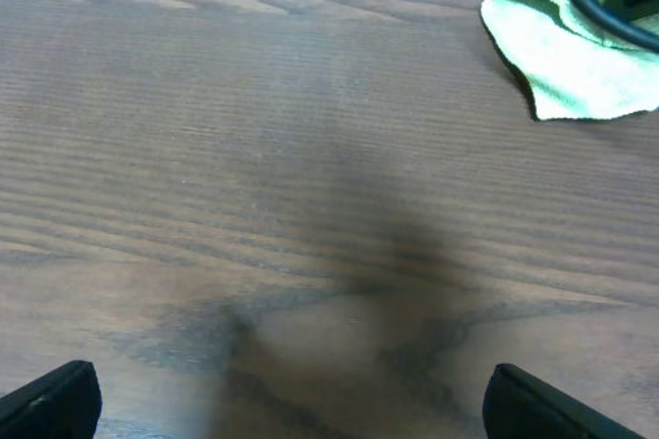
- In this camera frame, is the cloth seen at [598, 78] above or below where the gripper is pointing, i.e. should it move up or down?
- up
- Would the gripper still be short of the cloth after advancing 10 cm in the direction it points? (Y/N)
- Y
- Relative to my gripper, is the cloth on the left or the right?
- right
